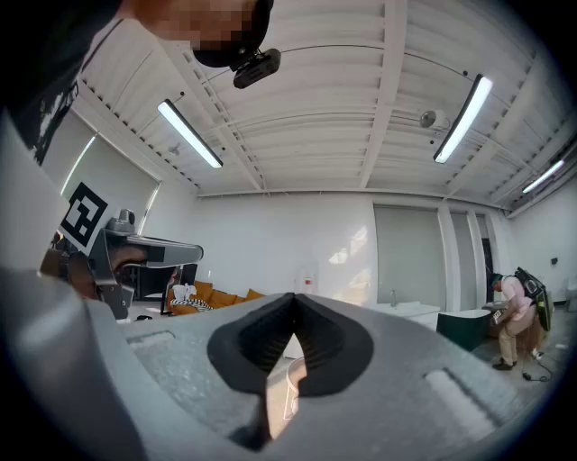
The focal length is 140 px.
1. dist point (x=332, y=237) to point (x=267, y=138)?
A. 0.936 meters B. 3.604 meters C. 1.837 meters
C
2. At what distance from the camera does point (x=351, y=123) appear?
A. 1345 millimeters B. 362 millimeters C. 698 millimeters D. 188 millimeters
A
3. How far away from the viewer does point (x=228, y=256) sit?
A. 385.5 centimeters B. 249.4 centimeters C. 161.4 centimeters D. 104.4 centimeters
B
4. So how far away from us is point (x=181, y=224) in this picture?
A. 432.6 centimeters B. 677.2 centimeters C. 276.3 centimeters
C
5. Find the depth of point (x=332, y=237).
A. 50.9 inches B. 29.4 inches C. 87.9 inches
C
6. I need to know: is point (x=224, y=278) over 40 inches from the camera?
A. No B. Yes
B
